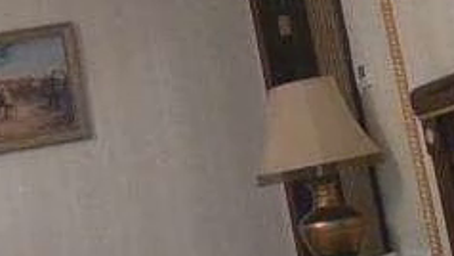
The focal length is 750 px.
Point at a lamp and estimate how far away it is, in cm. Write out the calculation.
Position in the image: (313, 134)
Endpoints: (271, 91), (361, 235)
Size in pixels = sqrt((361 - 271)^2 + (235 - 91)^2) = 170 px
Real size: about 56.2 cm
Depth = focal length * real size / size in pixels = 750 * 56.2 / 170 = 247.9 cm
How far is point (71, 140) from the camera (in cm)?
373.5
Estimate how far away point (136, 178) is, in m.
3.73
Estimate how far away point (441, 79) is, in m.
1.94
